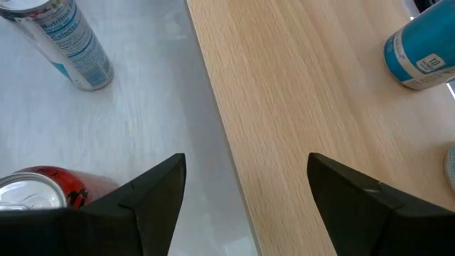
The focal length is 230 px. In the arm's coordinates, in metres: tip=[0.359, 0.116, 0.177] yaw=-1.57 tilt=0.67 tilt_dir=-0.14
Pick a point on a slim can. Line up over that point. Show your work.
Slim can: pixel (67, 39)
Going straight down, the gripper lands at: (235, 175)
Offset right in the image ≈ -0.142 m
Offset up in the image ≈ 0.117 m
Image right, in the arm's axes = (cos(yaw), sin(yaw)) = (cos(-1.57), sin(-1.57)) = (0.001, -1.000)
Image up, in the arm's axes = (-sin(yaw), cos(yaw)) = (1.000, 0.001)
Move = offset right × image right + offset up × image up = -0.142 × (0.001, -1.000) + 0.117 × (1.000, 0.001) = (0.117, 0.142) m
Goal = tip + move = (0.359, 0.116) + (0.117, 0.142) = (0.476, 0.258) m
Distance to move = √(0.117² + 0.142²) = 0.184 m
Lined up before moving (within 0.02 m)? 0.184 ≥ 0.02, so no
